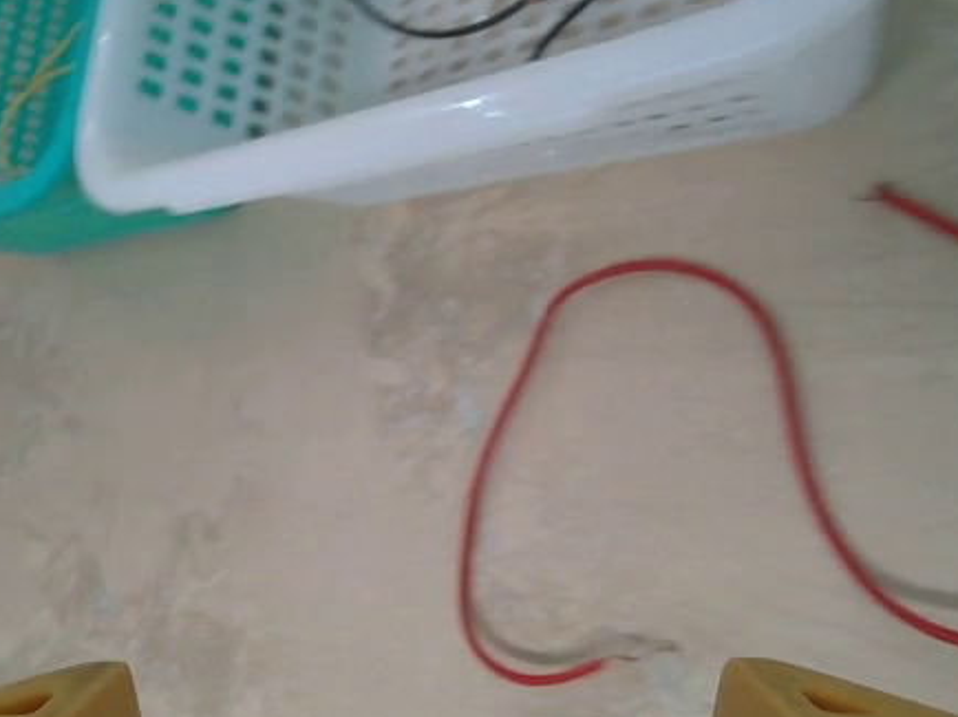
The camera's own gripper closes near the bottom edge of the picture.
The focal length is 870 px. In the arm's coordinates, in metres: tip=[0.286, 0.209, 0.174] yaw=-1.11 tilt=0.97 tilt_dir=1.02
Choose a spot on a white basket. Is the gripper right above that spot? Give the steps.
White basket: at (491, 95)
Spot straight below the gripper: (829, 679)
Error right in the image ≈ -0.024 m
Error up in the image ≈ 0.118 m
Image right, in the arm's axes = (cos(yaw), sin(yaw)) = (cos(-1.11), sin(-1.11)) = (0.445, -0.896)
Image up, in the arm's axes = (-sin(yaw), cos(yaw)) = (0.896, 0.445)
Move = error right × image right + error up × image up = -0.024 × (0.445, -0.896) + 0.118 × (0.896, 0.445) = (0.095, 0.074) m
New position = tip + move = (0.286, 0.209) + (0.095, 0.074) = (0.381, 0.283) m
Distance to move = √(0.095² + 0.074²) = 0.120 m
Lined up (within 0.02 m)? 0.120 ≥ 0.02, so no
